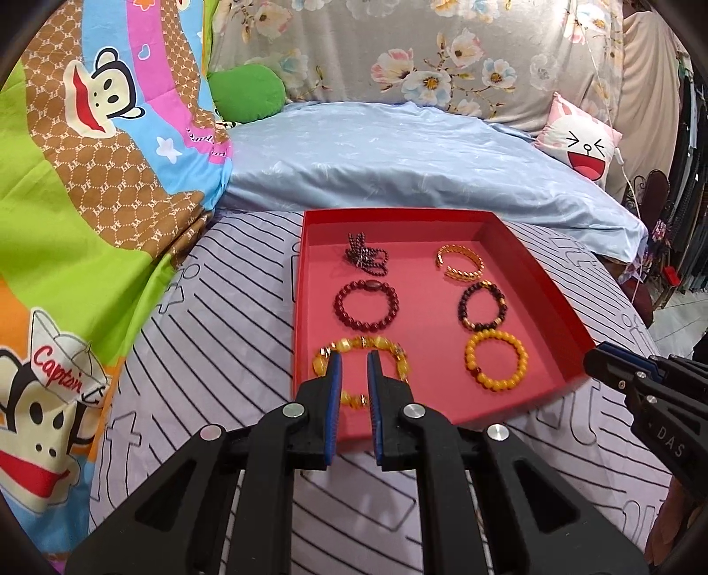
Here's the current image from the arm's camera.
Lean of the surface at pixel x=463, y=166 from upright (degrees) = 89
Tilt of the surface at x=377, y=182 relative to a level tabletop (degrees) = 83
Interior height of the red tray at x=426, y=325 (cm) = 4
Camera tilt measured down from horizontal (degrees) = 44
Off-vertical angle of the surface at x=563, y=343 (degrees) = 3
